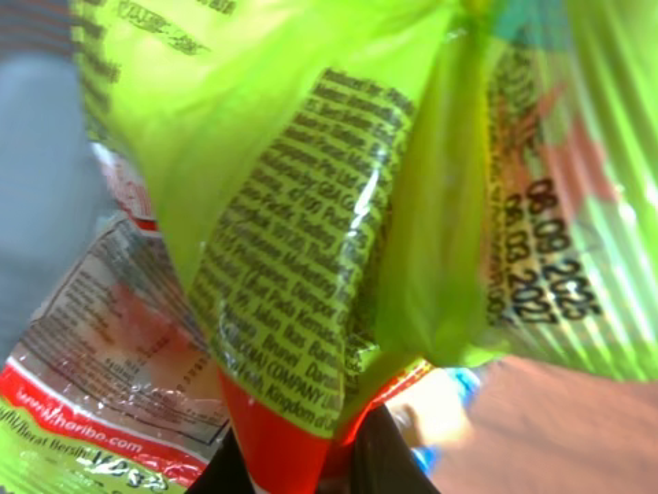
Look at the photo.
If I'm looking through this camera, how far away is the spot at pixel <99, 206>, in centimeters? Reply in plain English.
From the viewpoint of this photo, the spot at pixel <99, 206> is 44.2 cm away.

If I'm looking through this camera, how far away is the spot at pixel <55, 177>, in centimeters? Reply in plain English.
From the viewpoint of this photo, the spot at pixel <55, 177> is 44.3 cm away.

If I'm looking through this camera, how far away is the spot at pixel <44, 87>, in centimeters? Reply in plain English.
From the viewpoint of this photo, the spot at pixel <44, 87> is 45.3 cm away.

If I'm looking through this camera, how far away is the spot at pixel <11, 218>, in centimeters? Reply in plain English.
From the viewpoint of this photo, the spot at pixel <11, 218> is 43.1 cm away.

